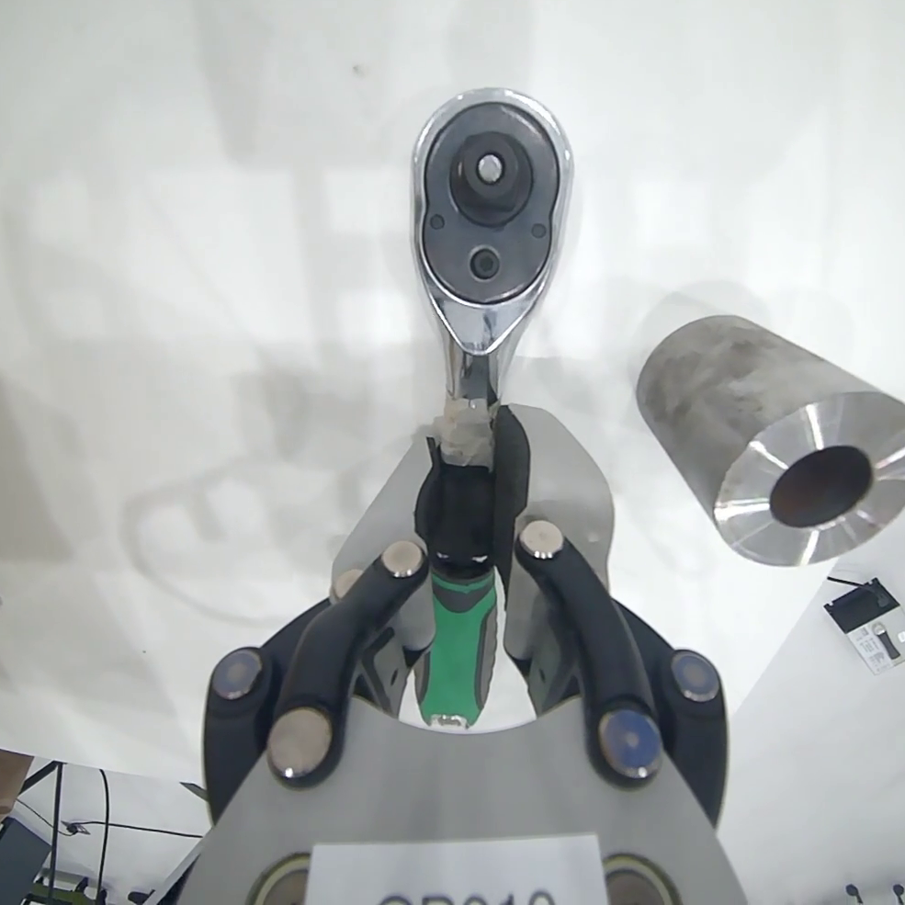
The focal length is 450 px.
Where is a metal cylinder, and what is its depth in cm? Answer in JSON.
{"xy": [798, 458], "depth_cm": 8.0}
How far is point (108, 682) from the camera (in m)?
0.205
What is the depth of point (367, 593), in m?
0.079
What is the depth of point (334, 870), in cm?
4.9
